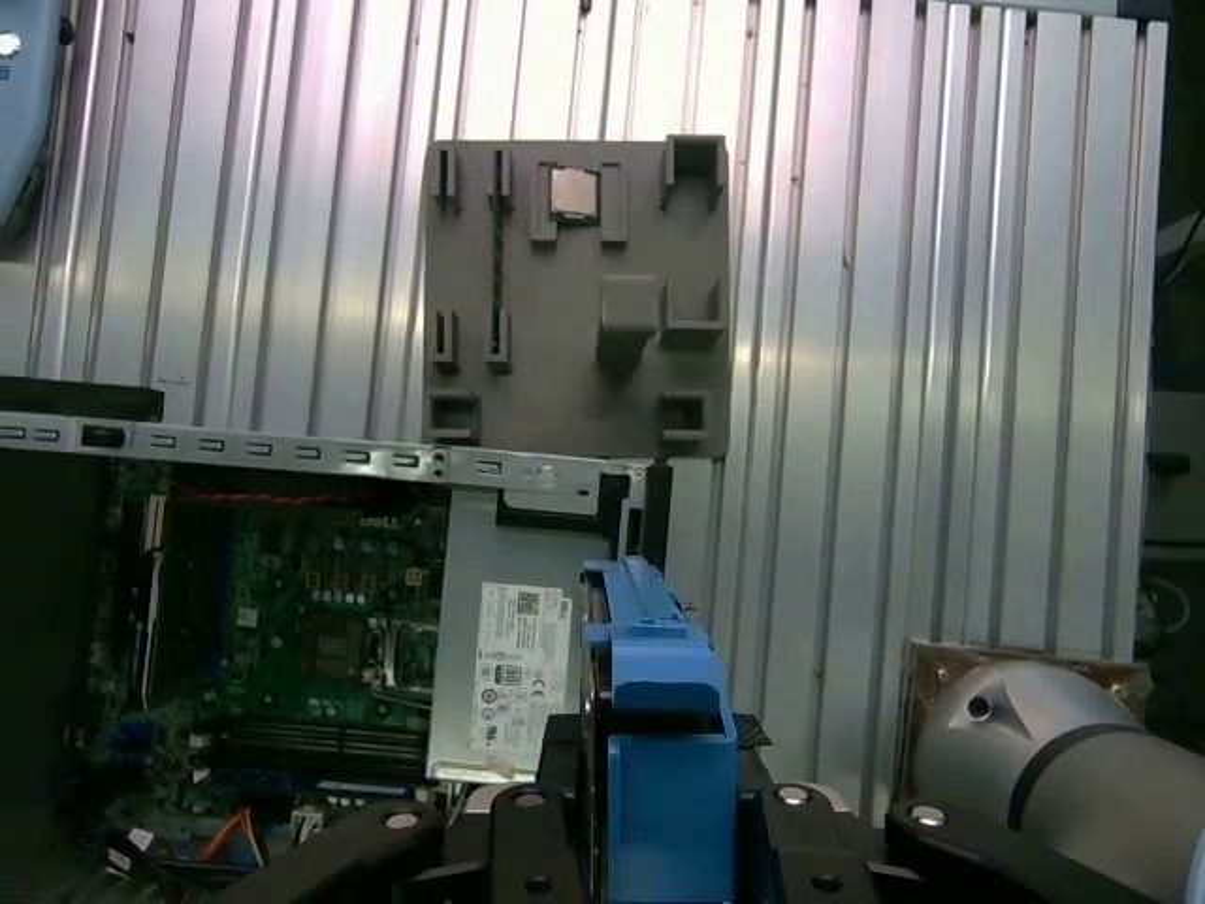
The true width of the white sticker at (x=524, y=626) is 0.041 metres.
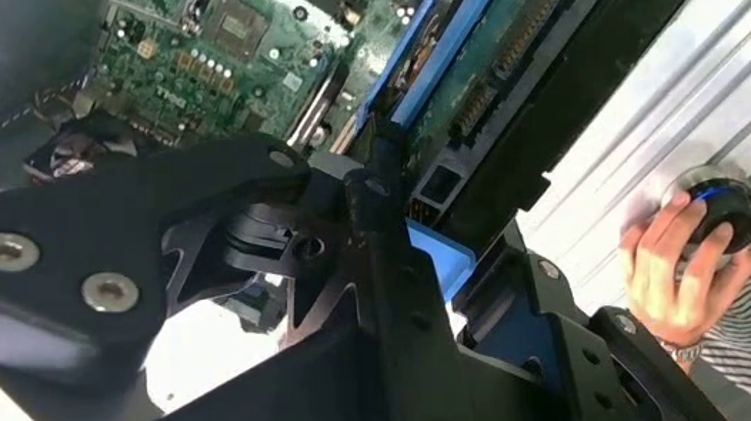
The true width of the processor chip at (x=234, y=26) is 0.043 metres.
